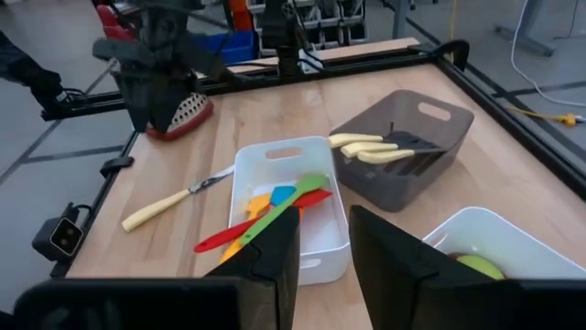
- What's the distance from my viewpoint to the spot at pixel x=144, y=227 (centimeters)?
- Somewhere near 44.8 centimeters.
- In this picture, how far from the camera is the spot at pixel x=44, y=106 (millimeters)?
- 720 millimeters or so.
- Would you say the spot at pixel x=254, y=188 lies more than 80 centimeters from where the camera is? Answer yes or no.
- no
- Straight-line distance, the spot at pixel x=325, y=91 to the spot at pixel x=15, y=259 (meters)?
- Around 1.769 meters.
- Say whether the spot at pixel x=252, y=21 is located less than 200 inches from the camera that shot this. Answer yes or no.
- yes
